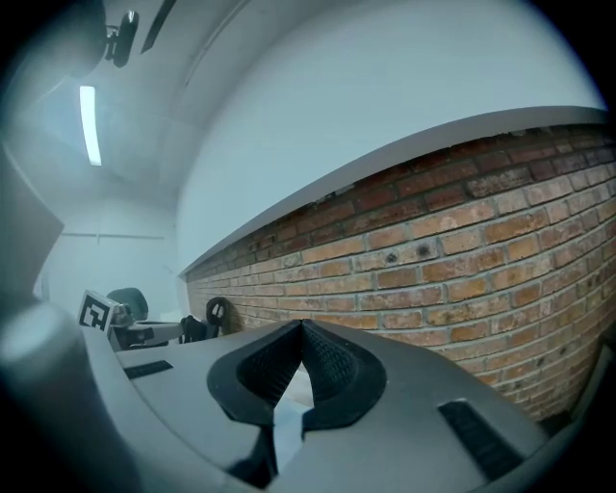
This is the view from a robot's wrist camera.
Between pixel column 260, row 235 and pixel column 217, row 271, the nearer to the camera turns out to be pixel column 260, row 235.
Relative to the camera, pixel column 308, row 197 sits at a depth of 0.436 m.
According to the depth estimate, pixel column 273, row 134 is 0.457 m from the camera.
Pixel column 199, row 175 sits 1.090 m from the camera.
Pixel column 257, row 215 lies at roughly 0.491 m from the camera.
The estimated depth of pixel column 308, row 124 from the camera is 0.363 m.
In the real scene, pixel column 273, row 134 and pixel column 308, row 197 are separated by 0.297 m, point to point.
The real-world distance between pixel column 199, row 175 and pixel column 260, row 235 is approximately 1.034 m.
